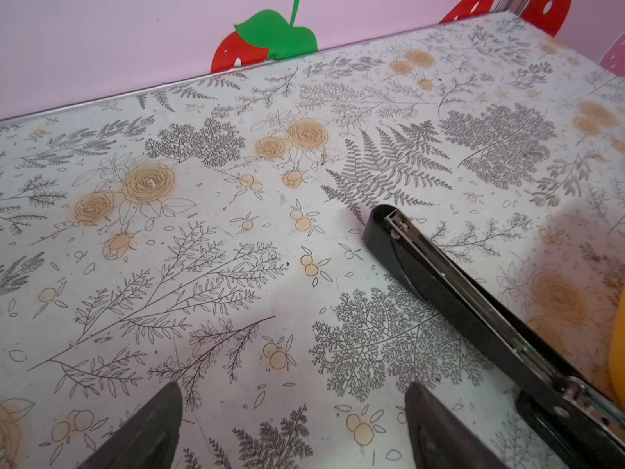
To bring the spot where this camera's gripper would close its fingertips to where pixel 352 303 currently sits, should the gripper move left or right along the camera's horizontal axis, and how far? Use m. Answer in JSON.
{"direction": "right", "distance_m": 0.033}

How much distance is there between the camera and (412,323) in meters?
0.180

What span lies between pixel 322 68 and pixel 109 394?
1.138 ft

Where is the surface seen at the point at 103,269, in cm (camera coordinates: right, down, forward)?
(-14.1, 2.2, 16.7)

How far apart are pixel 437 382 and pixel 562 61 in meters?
0.482

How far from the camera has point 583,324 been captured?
199 mm

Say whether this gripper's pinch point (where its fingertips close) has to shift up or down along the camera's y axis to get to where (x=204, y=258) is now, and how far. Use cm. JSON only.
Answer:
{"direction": "up", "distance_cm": 3.8}

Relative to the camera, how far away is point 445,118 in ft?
0.991

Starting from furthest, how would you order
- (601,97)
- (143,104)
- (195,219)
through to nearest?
(601,97)
(143,104)
(195,219)

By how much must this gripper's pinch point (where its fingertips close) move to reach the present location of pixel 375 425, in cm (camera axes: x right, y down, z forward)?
(4.2, 4.7, 5.5)

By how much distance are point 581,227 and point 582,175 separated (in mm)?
70

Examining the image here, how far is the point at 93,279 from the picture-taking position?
0.533ft

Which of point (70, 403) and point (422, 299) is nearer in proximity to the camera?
point (70, 403)

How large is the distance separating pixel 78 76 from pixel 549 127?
1.646ft

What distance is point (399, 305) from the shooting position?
185 mm

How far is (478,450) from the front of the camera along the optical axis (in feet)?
0.210

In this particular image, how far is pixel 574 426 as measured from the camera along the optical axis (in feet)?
0.472

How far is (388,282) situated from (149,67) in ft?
1.041

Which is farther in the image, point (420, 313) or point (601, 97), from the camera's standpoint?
point (601, 97)

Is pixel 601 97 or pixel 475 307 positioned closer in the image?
pixel 475 307

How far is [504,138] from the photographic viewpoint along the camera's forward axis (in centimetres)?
29.7

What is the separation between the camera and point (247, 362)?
0.153 metres

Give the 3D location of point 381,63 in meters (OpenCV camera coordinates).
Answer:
(0.085, -0.200, 0.343)

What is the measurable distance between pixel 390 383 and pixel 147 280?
0.167 m

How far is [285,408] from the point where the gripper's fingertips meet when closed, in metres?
0.065

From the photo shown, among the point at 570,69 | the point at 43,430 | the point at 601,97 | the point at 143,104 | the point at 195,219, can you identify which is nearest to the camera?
the point at 43,430

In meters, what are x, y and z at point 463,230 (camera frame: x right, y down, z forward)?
(0.125, -0.003, 0.227)
